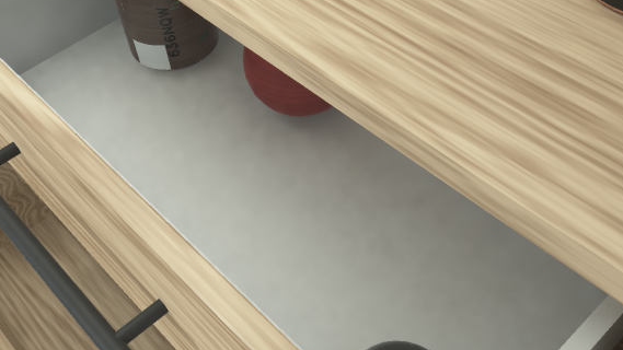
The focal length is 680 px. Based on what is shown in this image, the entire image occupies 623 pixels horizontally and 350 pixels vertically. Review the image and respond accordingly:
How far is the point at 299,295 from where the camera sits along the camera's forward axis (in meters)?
0.399

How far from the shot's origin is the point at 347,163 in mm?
463

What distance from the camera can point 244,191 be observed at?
1.479 feet

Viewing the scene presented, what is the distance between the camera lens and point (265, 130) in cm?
48.6

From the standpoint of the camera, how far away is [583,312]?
38.5 cm

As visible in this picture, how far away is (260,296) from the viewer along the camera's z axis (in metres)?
0.399

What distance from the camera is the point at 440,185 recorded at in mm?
447

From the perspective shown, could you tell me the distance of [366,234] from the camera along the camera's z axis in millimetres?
425
